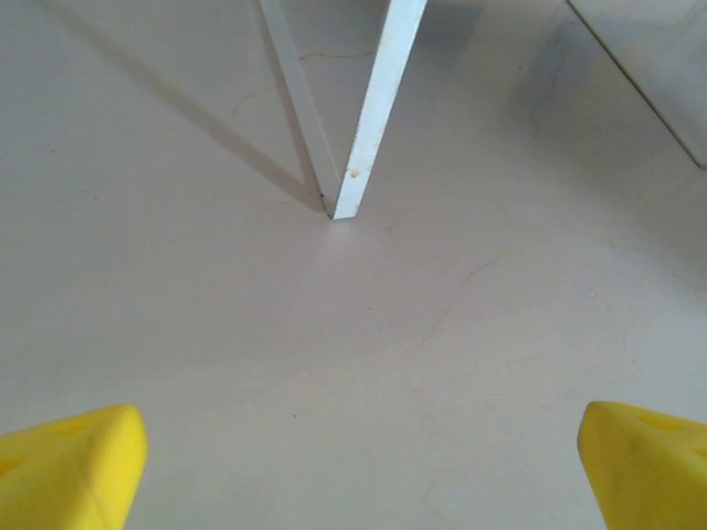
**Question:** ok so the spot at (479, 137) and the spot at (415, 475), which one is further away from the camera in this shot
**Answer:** The spot at (479, 137)

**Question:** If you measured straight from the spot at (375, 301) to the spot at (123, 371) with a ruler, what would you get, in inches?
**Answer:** 4.0 inches

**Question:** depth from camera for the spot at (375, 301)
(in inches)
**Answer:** 7.6 inches

